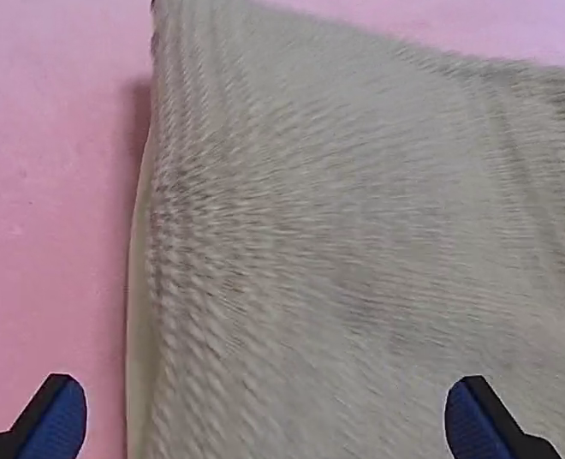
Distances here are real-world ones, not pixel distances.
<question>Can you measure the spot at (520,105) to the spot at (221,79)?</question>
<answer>Approx. 16.1 centimetres</answer>
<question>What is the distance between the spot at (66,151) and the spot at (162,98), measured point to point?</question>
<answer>Approx. 15.5 centimetres</answer>
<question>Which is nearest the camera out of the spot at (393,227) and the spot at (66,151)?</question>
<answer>The spot at (393,227)</answer>
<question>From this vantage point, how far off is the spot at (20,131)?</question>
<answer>Approx. 32.3 centimetres</answer>
